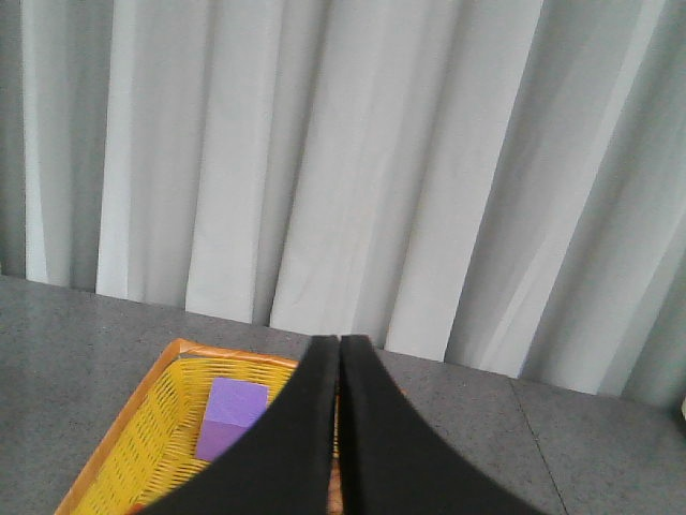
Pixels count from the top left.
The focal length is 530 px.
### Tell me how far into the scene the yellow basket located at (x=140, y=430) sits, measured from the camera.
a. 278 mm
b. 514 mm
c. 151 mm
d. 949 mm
b.

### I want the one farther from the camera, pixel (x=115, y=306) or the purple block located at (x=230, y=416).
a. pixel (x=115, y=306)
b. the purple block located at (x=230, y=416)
a.

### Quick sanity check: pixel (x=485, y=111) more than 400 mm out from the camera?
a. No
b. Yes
b.

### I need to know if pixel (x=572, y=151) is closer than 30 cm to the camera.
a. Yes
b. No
b.

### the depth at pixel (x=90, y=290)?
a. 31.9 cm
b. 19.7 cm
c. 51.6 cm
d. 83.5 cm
d.

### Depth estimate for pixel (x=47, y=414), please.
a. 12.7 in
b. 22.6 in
b.

